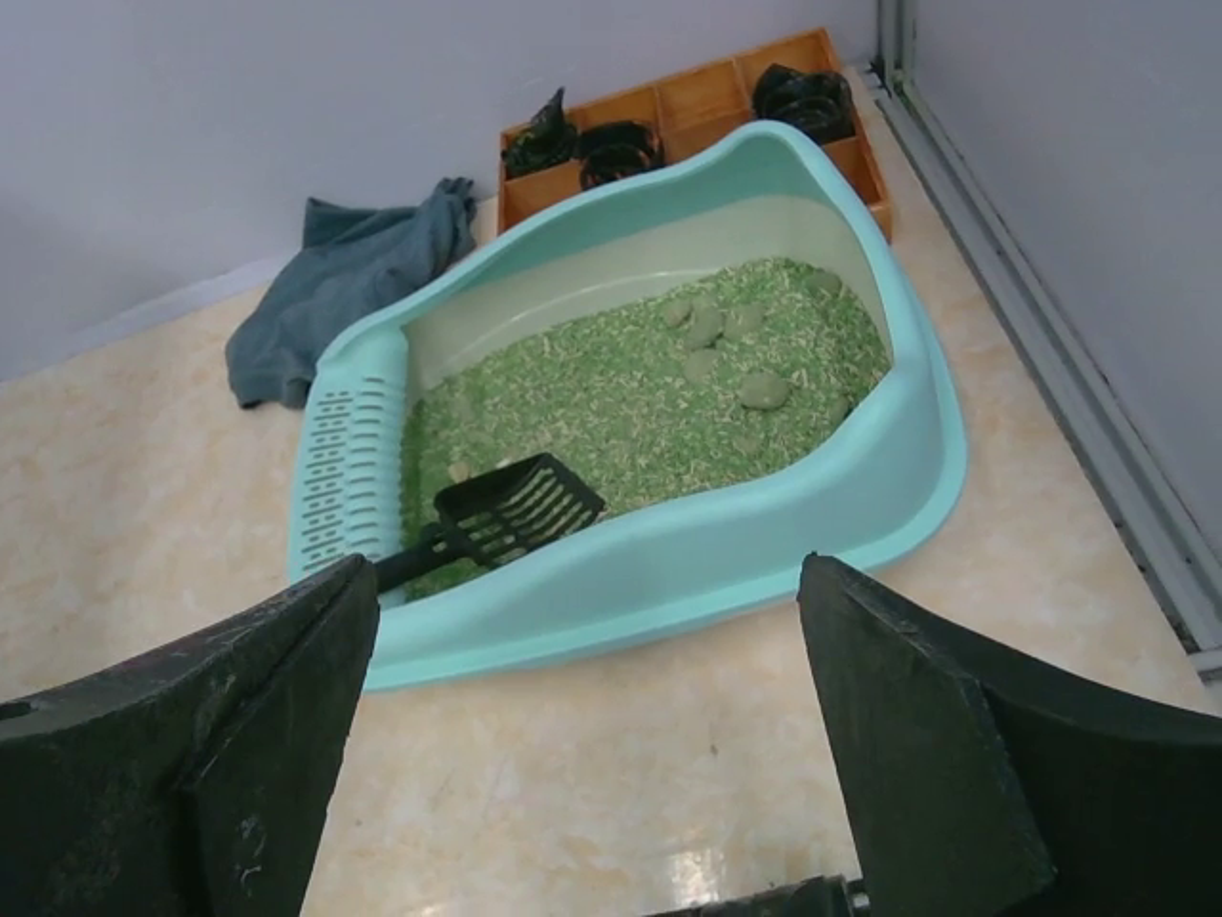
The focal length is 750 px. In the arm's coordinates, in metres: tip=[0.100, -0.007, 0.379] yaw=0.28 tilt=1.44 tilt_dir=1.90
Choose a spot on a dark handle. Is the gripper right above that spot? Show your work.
Dark handle: at (430, 553)
Where the gripper would land: (787, 807)
Offset right in the picture ≈ -0.214 m
Offset up in the picture ≈ 0.158 m
Picture right, in the arm's axes = (cos(yaw), sin(yaw)) = (cos(0.28), sin(0.28)) = (0.961, 0.276)
Picture up, in the arm's axes = (-sin(yaw), cos(yaw)) = (-0.276, 0.961)
Move = offset right × picture right + offset up × picture up = -0.214 × (0.961, 0.276) + 0.158 × (-0.276, 0.961) = (-0.249, 0.093) m
Target = tip + move = (0.100, -0.007) + (-0.249, 0.093) = (-0.149, 0.086) m
Length of the move = √((-0.249)² + 0.093²) = 0.266 m
Lined up (within 0.02 m)? 0.266 ≥ 0.02, so no
